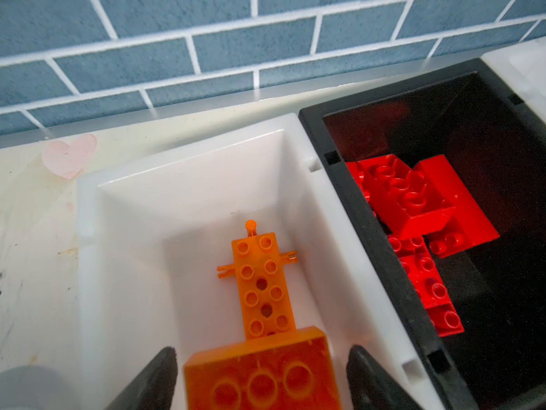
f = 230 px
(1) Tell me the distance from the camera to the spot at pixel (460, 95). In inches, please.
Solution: Estimated at 6.2 inches.
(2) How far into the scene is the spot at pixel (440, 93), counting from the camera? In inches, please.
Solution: Depth: 5.9 inches.
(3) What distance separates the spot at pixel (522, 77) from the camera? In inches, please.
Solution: About 5.6 inches.
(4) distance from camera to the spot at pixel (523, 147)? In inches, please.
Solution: It's about 5.3 inches away.
